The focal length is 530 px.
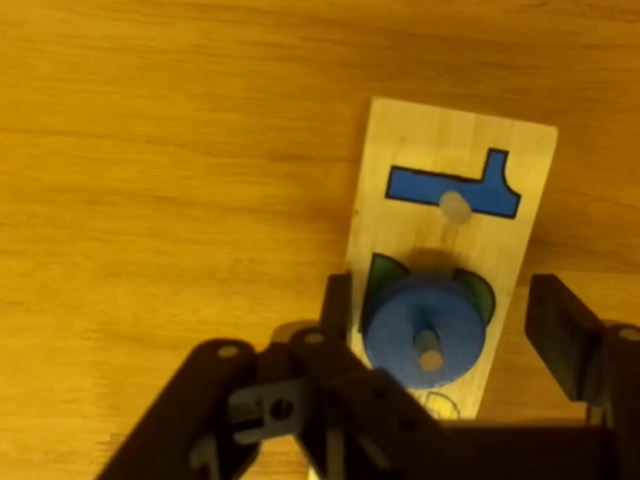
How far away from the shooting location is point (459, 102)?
15.3cm

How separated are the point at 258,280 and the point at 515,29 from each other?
0.109 metres

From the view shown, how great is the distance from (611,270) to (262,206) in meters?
0.116

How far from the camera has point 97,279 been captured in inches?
7.04

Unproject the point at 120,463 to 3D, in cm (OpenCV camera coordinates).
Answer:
(-3.1, 3.5, 8.4)

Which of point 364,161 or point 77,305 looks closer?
point 364,161

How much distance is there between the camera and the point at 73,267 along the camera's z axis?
0.177 meters

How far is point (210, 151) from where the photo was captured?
162mm

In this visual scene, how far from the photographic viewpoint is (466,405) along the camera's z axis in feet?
0.587

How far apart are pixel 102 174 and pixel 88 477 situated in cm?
12.2

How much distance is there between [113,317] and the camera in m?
0.184

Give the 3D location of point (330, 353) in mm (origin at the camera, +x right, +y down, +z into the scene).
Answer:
(2, 25, 115)

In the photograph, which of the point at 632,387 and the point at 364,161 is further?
the point at 364,161

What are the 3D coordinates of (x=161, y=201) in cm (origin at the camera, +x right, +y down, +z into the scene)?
(-4.9, -1.2, 16.8)

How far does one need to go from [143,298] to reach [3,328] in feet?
0.165

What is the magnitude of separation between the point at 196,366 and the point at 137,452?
0.083 ft

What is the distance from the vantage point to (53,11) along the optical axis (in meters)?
0.150

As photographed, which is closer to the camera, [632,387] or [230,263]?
[632,387]

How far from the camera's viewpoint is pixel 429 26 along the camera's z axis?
146mm

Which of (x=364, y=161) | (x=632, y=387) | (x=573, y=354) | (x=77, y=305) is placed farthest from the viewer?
(x=77, y=305)

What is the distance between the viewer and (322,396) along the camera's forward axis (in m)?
0.104

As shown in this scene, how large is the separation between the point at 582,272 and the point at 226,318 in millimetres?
121

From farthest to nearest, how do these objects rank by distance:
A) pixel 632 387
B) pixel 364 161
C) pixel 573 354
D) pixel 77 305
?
pixel 77 305 → pixel 364 161 → pixel 573 354 → pixel 632 387
